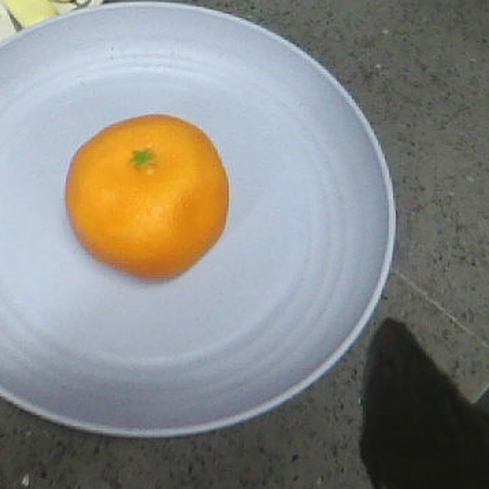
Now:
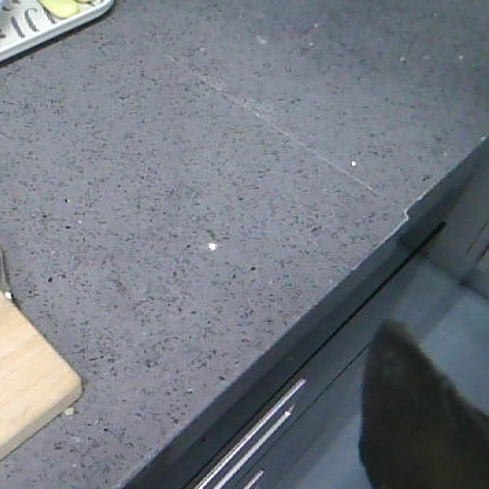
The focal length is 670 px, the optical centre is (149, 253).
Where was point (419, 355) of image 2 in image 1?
on the gripper
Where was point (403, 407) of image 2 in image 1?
on the gripper
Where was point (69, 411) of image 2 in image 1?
out of view
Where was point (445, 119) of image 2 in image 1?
out of view
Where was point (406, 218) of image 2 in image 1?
out of view
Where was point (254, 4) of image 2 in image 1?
out of view
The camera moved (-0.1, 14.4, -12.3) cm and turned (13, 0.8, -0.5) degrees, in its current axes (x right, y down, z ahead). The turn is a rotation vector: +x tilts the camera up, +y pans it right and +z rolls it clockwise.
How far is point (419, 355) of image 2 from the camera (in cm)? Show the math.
In image 1: it moves with the camera, so can't triangulate
Depth ≈ 9.5 cm
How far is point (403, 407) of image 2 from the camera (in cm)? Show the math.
In image 1: it moves with the camera, so can't triangulate
Depth ≈ 9.4 cm
